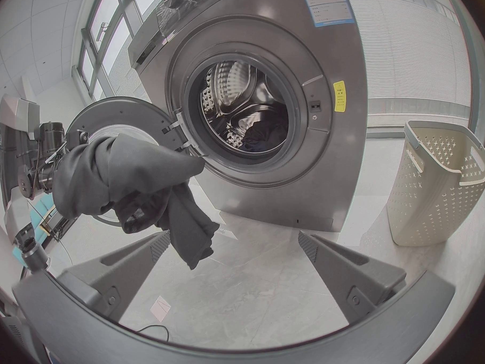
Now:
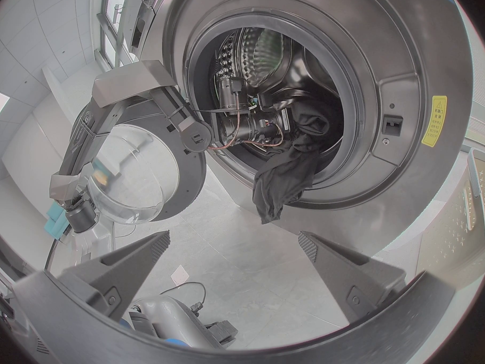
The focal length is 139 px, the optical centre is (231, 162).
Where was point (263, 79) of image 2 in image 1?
[234, 99]
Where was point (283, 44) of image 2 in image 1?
[250, 72]
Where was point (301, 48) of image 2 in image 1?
[263, 75]
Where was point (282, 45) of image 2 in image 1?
[249, 73]
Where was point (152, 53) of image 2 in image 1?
[156, 71]
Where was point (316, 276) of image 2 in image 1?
[300, 255]
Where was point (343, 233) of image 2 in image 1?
[311, 204]
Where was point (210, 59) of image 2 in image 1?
[202, 79]
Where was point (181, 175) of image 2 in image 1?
hidden
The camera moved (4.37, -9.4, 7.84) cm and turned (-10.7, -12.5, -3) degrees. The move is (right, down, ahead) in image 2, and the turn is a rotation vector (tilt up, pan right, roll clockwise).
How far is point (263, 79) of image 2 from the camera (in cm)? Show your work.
In image 1: (234, 99)
Lens distortion: too large to triangulate
Estimated depth: about 44.1 cm
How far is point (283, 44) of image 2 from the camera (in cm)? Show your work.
In image 1: (250, 72)
Lens distortion: too large to triangulate
Estimated depth: about 30.5 cm
